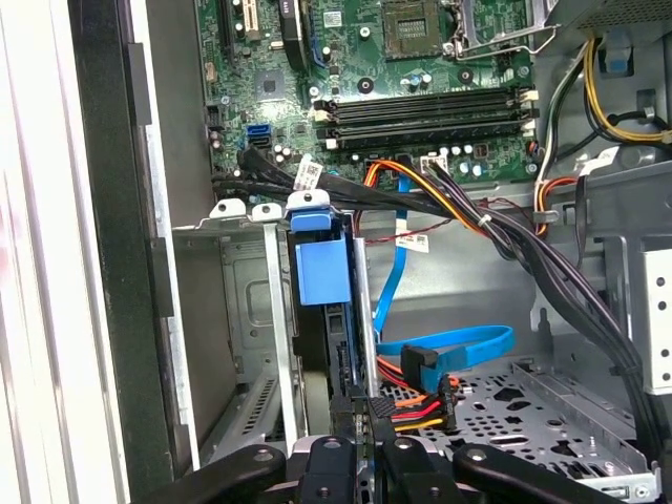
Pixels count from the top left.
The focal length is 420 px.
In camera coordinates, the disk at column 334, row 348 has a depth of 18.2 centimetres.
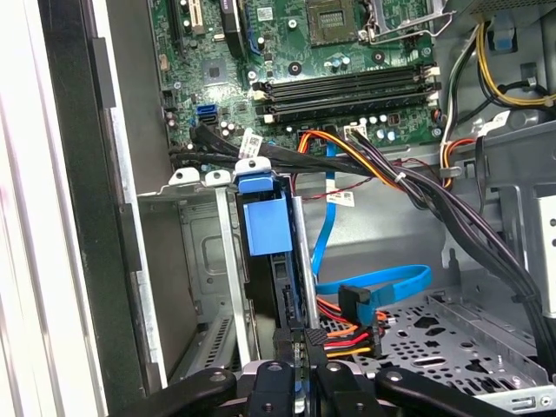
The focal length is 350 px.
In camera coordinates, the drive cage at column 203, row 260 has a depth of 32.3 centimetres.
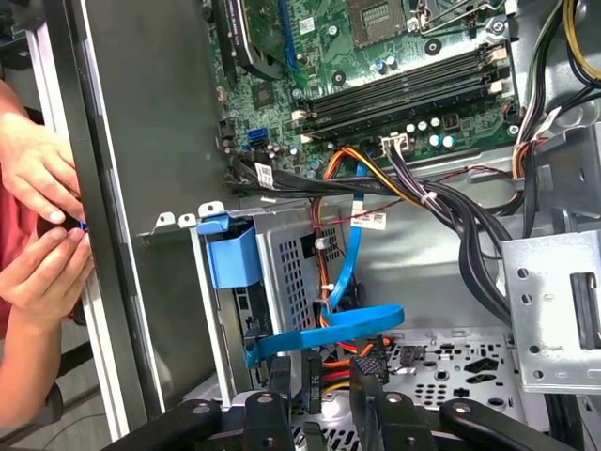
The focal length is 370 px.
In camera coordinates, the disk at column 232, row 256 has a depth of 20.2 centimetres.
